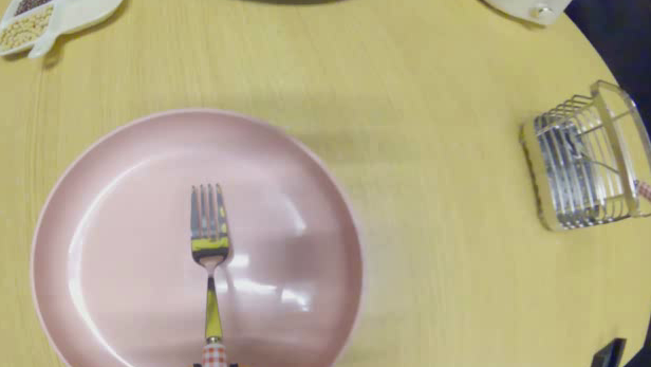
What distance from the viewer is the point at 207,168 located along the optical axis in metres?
0.199

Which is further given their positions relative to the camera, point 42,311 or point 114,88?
point 114,88

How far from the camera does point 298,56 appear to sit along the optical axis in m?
0.248

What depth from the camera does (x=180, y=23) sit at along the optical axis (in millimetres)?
243

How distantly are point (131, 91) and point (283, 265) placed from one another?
18.1cm

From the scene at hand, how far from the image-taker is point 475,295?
21.5 cm

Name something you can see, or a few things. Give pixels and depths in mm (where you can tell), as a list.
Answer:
- round wooden table (440, 103): 258 mm
- pink plate (101, 261): 169 mm
- wire cutlery holder (582, 161)
- fork (210, 261): 180 mm

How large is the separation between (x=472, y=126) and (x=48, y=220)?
31.4 centimetres

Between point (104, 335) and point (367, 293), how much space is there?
16.9cm

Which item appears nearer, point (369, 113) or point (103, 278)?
point (103, 278)

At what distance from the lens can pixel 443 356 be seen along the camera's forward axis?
0.198 meters

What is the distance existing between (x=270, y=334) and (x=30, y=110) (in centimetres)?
27.3

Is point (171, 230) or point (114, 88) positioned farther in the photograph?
point (114, 88)

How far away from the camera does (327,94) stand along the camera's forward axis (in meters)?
0.241

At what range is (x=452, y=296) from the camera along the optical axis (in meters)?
0.212

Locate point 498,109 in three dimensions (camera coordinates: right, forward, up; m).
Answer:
(0.160, 0.270, 0.079)

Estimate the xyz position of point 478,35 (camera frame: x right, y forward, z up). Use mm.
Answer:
(175, 299, 180)

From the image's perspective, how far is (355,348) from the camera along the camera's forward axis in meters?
0.191
